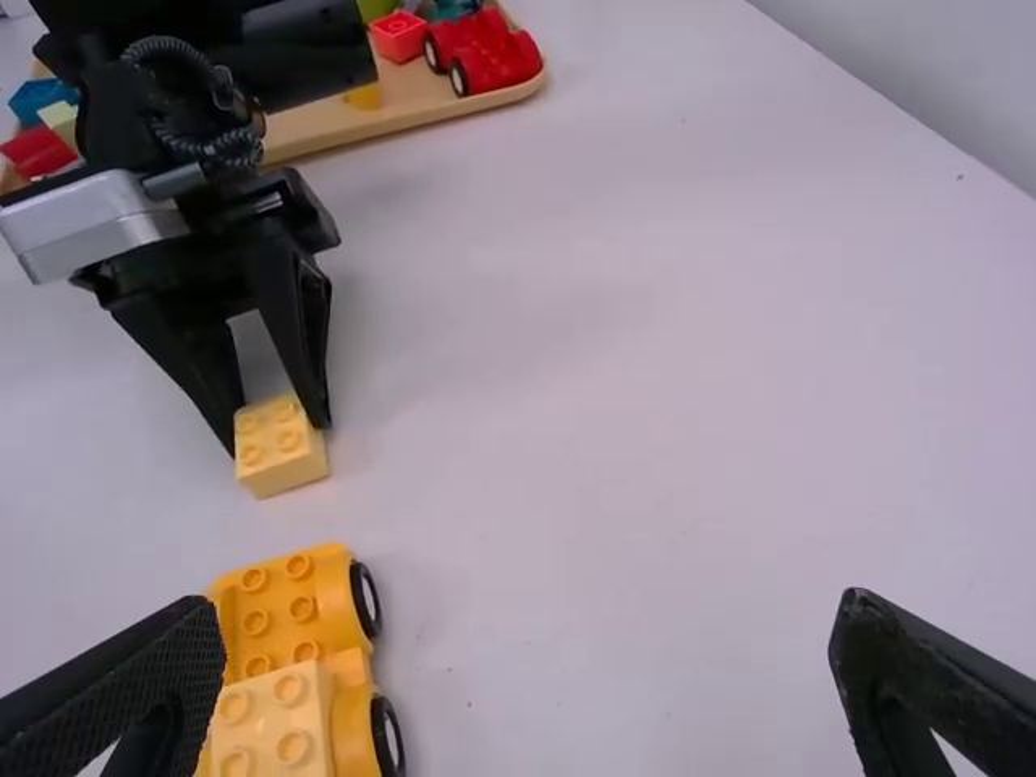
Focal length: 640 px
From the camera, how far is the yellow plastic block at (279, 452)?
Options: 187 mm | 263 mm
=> 263 mm
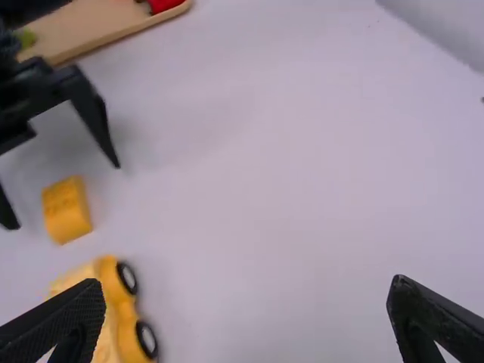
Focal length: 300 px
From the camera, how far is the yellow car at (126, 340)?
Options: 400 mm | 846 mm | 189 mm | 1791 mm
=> 189 mm
